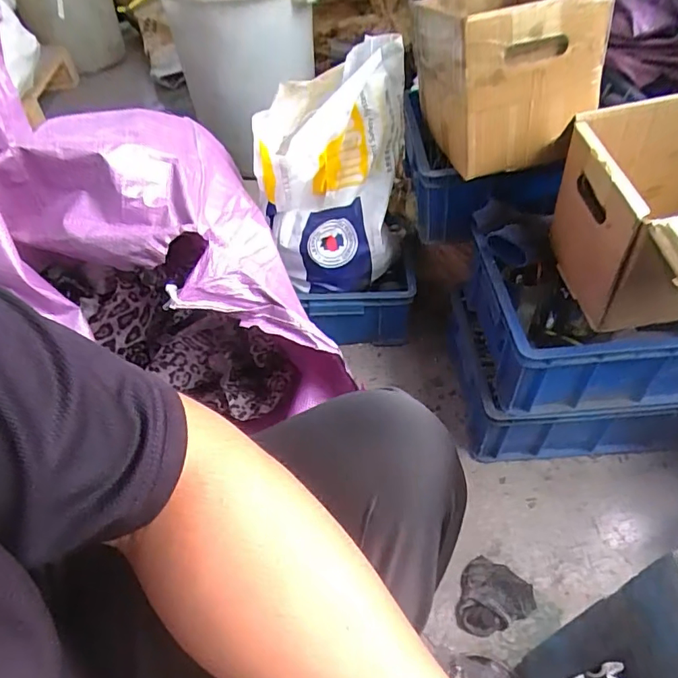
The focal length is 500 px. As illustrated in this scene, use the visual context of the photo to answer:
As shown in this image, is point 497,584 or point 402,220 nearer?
point 497,584

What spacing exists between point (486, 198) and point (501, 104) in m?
0.14

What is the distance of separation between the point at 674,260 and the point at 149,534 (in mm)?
509

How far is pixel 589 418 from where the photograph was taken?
30.29 inches

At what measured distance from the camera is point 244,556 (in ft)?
0.80

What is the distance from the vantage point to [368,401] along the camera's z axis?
36.9 cm

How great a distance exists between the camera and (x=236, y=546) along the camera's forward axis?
0.800 ft

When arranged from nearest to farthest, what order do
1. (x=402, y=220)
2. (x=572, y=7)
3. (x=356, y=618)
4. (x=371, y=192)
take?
(x=356, y=618) < (x=572, y=7) < (x=371, y=192) < (x=402, y=220)

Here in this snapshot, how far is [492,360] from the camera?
0.81 metres

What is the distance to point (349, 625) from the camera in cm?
24.7

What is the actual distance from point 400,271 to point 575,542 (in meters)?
0.59

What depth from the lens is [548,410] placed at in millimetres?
734

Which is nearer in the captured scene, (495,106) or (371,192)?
(495,106)

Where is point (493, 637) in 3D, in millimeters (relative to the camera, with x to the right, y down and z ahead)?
(209, 404, 679)

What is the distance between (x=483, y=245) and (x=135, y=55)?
1836 millimetres

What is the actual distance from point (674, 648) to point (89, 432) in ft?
1.25

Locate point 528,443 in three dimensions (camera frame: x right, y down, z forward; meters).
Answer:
(0.310, 0.171, 0.819)

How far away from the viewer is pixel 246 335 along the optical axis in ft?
2.57

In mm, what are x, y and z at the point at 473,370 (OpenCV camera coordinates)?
(232, 54, 863)

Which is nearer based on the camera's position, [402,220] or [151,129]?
[151,129]

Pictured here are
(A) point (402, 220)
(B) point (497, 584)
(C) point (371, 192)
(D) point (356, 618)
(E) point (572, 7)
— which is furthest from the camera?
(A) point (402, 220)

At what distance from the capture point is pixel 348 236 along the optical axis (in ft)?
2.88

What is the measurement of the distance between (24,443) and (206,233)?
1.317ft
